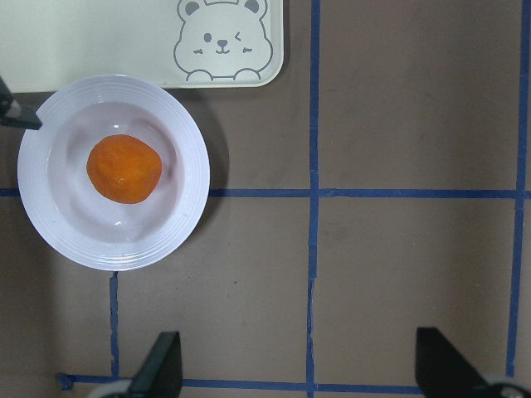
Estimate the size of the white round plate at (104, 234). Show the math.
True size: about 22.0 cm
Edges: (69, 85), (157, 260)
Size in the image = sqrt((157 - 69)^2 + (260 - 85)^2) = 196 px
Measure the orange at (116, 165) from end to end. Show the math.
True size: about 7.6 cm
Edges: (90, 152), (156, 185)
Size in the image = sqrt((156 - 90)^2 + (185 - 152)^2) = 74 px
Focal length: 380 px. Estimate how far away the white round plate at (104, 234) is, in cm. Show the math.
Depth = focal length * true size / size in the image = 380 * 22.0 / 196 = 42.7 cm
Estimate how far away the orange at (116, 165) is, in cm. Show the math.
Depth = focal length * true size / size in the image = 380 * 7.6 / 74 = 39.0 cm
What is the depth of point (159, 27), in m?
0.451
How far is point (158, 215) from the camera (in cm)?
45.6
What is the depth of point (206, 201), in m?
0.436
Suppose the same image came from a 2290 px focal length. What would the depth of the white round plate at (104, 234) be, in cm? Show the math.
Depth = focal length * true size / size in the image = 2290 * 22.0 / 196 = 257.0 cm
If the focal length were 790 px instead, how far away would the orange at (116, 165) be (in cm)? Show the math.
Depth = focal length * true size / size in the image = 790 * 7.6 / 74 = 81.1 cm
